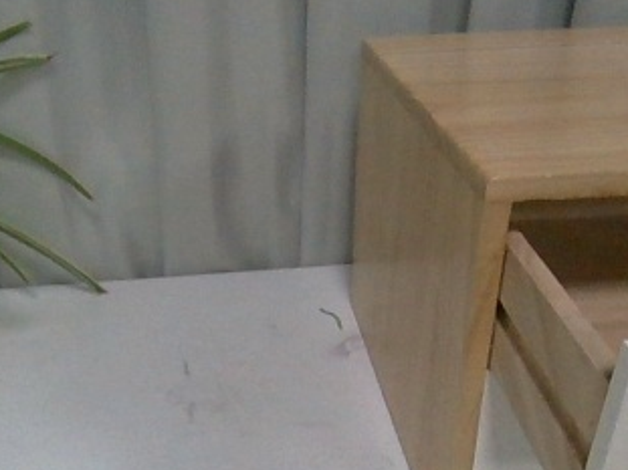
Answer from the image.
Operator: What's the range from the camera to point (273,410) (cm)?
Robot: 51.7 centimetres
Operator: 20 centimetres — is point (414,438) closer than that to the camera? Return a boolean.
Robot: false
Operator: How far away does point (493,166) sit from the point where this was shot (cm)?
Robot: 33.6 centimetres
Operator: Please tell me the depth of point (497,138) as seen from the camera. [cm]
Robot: 36.7 centimetres
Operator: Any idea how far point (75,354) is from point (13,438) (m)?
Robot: 0.096 metres
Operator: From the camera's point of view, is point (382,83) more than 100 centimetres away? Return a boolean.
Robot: false
